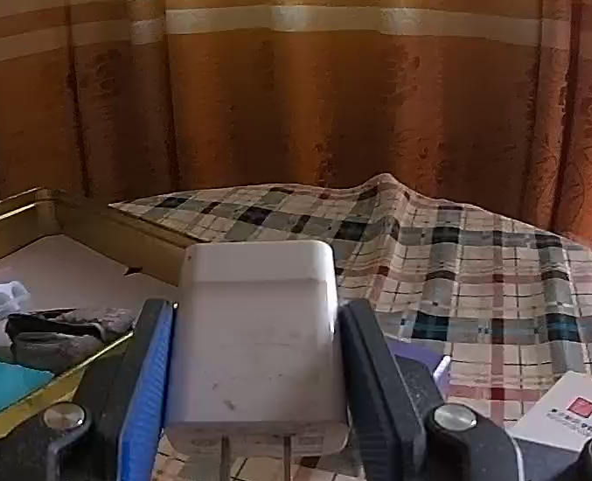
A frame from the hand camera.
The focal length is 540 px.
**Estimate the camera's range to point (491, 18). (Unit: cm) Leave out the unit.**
61.3

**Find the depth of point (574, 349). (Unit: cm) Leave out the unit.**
27.1

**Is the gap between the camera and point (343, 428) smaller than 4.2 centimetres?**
no

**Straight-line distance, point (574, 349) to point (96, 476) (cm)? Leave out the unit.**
27.6

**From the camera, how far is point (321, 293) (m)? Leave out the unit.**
0.119

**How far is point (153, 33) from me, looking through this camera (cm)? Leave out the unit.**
69.4

